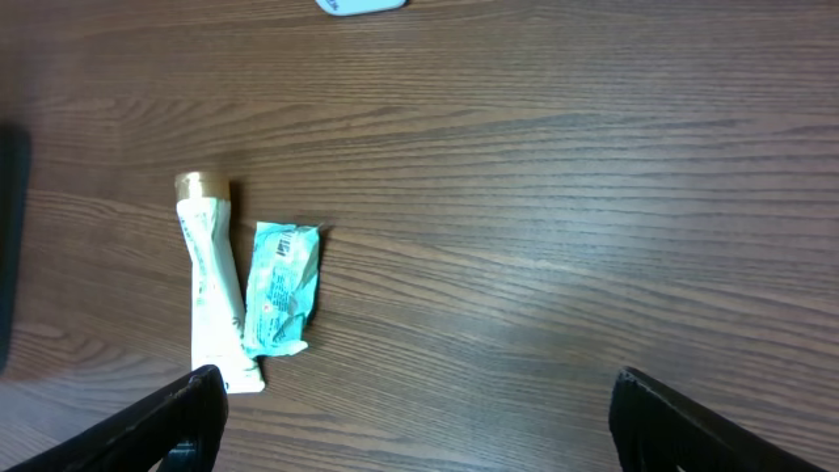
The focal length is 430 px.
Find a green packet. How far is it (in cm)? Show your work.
Location: (286, 243)
Opposite edges: (276, 355), (287, 224)
Size in the image = sqrt((287 - 276)^2 + (355 - 224)^2) = 131 px
True size ≈ 11.6 cm
Distance from the camera = focal length * true size / size in the image = 430 * 11.6 / 131 = 38.1 cm
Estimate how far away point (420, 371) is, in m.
0.360
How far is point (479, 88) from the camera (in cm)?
36.7
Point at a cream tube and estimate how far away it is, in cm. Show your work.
Location: (202, 188)
Opposite edges: (192, 172), (231, 393)
Size in the image = sqrt((231 - 192)^2 + (393 - 172)^2) = 224 px
True size ≈ 20.7 cm
Distance from the camera = focal length * true size / size in the image = 430 * 20.7 / 224 = 39.7 cm
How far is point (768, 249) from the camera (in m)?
0.289
